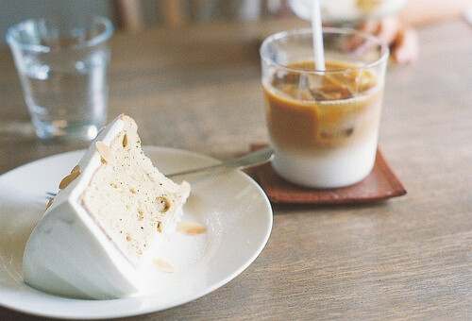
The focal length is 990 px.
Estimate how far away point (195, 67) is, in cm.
81.1
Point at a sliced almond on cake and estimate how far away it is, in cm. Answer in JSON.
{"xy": [192, 228], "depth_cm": 58.2}
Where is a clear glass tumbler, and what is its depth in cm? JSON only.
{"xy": [323, 106], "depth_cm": 60.3}
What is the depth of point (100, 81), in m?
0.714
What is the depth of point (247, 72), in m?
0.802
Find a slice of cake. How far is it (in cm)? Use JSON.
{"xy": [104, 221], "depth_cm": 51.1}
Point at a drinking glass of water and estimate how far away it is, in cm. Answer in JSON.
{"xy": [63, 75], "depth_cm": 69.3}
